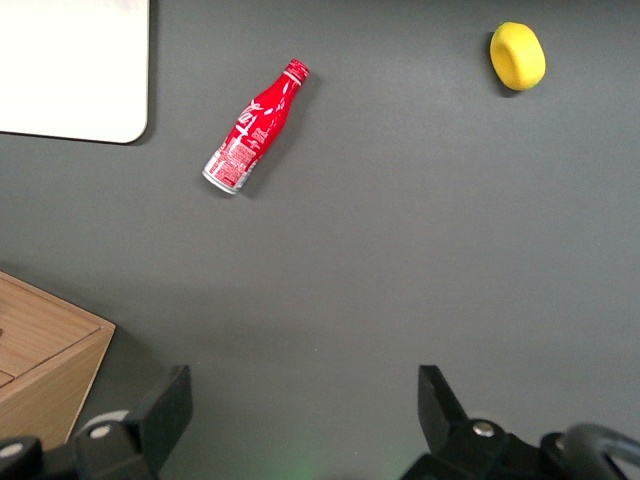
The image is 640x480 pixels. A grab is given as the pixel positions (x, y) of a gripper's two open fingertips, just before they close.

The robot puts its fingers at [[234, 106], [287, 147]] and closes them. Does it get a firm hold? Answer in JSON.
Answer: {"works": true}

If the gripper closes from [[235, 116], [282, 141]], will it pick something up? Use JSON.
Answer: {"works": true}

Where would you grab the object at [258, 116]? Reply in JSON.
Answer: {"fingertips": [[239, 110], [282, 143]]}

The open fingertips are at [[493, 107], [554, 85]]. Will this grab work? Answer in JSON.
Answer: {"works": false, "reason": "slips"}

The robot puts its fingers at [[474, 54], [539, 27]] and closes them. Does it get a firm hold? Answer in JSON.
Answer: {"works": true}

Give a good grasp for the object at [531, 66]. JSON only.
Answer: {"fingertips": [[484, 77], [541, 39]]}

